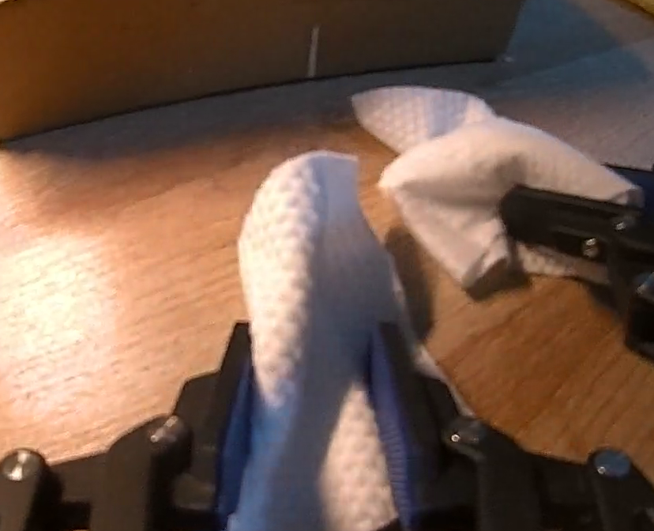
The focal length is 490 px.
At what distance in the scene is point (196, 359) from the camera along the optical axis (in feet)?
0.425

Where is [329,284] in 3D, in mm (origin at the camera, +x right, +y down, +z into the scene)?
(1, 5, 114)

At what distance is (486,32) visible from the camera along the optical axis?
207mm

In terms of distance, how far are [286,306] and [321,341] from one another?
11 mm

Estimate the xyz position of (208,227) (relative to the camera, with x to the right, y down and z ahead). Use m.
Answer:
(-0.039, -0.012, 0.156)

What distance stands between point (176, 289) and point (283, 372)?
0.057 meters

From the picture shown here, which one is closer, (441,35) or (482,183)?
(482,183)

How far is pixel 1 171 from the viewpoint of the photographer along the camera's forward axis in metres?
0.162

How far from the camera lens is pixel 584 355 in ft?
0.454

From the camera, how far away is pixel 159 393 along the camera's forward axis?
0.123 meters

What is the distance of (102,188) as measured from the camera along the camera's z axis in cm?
16.2

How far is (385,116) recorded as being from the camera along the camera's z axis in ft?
0.581

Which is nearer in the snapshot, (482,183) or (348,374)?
(348,374)

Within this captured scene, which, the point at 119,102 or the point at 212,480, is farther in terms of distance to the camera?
the point at 119,102

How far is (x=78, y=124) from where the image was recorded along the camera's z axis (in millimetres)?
180

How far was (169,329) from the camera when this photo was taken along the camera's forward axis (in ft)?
0.440

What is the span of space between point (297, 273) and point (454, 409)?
0.046 metres

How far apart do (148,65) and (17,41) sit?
53 millimetres

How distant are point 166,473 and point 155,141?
0.465 ft

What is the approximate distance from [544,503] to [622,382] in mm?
91

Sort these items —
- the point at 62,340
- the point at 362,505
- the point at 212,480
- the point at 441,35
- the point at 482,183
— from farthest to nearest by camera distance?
1. the point at 441,35
2. the point at 482,183
3. the point at 62,340
4. the point at 362,505
5. the point at 212,480

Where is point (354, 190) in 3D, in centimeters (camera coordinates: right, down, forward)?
(0.7, -2.0, 12.7)

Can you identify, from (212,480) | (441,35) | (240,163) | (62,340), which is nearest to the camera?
(212,480)
